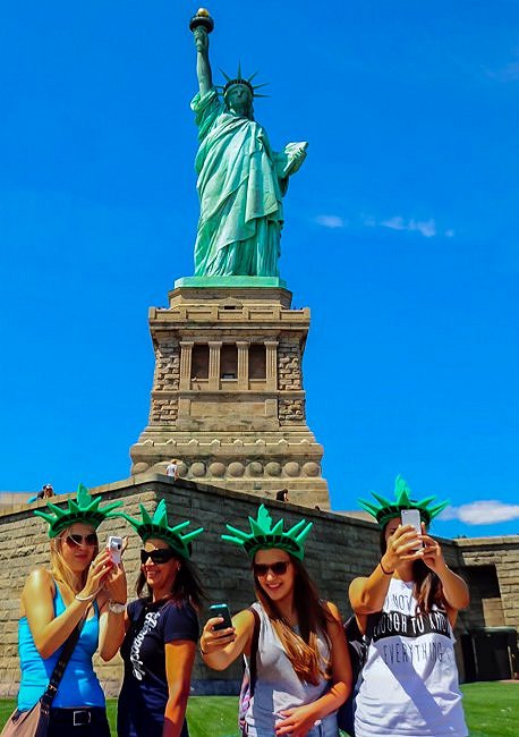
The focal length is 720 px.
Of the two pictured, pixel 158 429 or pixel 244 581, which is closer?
pixel 244 581

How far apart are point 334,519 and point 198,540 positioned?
13.7ft

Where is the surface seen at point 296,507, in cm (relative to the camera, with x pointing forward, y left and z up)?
(1639, -83, -314)

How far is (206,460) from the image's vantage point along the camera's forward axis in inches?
984

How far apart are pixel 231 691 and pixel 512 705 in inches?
191

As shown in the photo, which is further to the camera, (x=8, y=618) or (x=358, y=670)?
(x=8, y=618)

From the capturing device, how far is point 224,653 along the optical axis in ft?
11.4

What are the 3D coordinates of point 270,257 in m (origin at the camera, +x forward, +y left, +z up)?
(32.34, -0.48, 4.93)

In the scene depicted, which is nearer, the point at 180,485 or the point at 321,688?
the point at 321,688

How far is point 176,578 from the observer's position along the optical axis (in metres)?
4.11

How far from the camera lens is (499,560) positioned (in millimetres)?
19797

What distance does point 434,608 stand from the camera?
3.83 m

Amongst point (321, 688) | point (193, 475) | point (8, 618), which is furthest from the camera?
point (193, 475)

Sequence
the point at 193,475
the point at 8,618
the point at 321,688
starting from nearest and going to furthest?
the point at 321,688, the point at 8,618, the point at 193,475

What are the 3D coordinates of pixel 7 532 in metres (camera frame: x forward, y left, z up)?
(15.74, 5.48, -3.56)

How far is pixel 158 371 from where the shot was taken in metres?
27.8

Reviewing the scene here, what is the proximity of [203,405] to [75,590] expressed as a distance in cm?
2288

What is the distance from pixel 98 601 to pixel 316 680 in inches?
49.4

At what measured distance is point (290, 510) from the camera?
16.3m

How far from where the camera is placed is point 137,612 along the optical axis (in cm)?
404

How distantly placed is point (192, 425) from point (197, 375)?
226 centimetres

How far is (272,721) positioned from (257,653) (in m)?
0.32

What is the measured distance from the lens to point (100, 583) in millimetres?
3713
